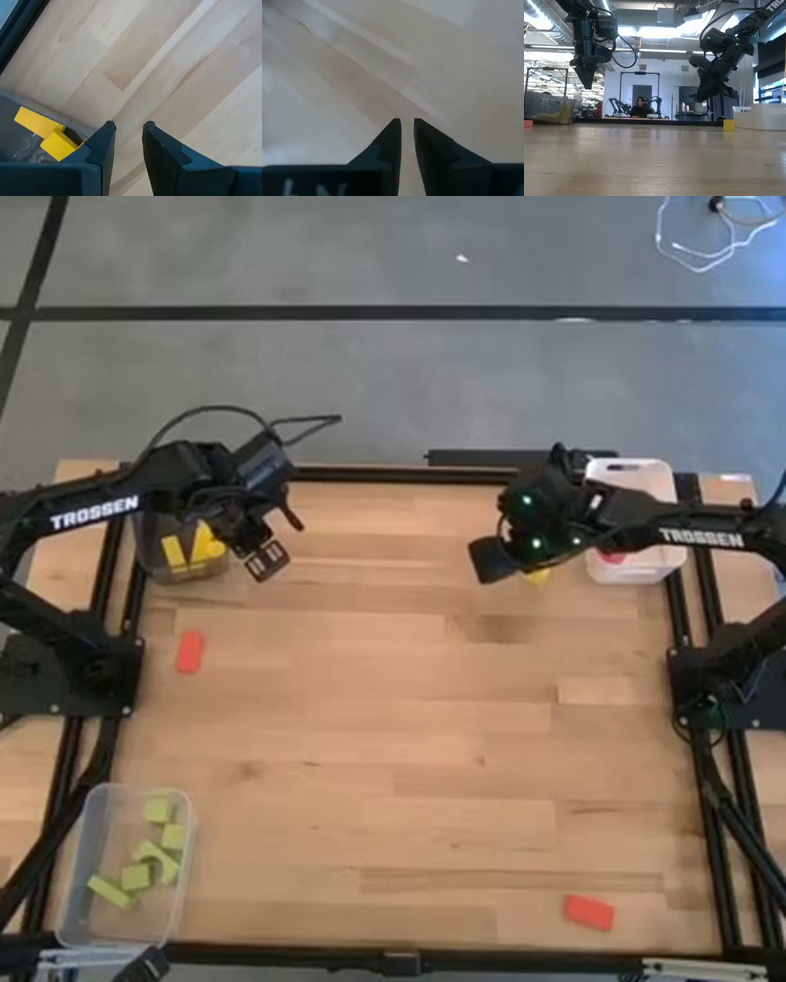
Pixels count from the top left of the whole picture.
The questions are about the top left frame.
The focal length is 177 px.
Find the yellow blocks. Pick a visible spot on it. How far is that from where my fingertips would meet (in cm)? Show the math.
Where the fingertips would meet: pixel (128, 130), depth ≈ 11.0 cm
Yellow blocks: pixel (44, 133), depth ≈ 22.0 cm
Ahead = object depth - fingertip depth = 22.0 - 11.0 = 11.0 cm
Right of the fingertips ≈ -9.3 cm
Down from the fingertips ≈ 2.3 cm
Straight-line distance = sqrt(ahead^2 + right^2 + down^2) = sqrt(11.0^2 + (-9.3)^2 + 2.3^2) = 14.6 cm
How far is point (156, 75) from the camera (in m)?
0.21
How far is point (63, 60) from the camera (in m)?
0.23
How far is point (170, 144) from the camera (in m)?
0.07
